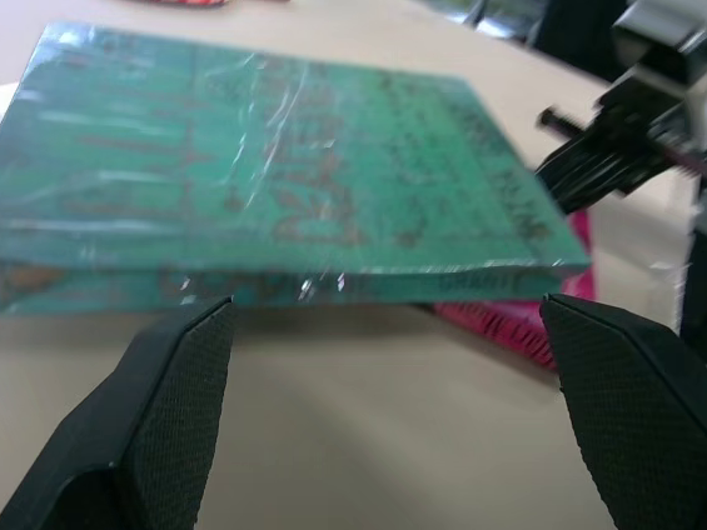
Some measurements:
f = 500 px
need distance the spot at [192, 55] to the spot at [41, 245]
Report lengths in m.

0.149 meters

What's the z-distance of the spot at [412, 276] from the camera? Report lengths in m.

0.182 meters

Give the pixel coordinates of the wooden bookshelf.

The camera can't see the wooden bookshelf from here.

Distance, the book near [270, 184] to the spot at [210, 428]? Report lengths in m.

0.128 meters

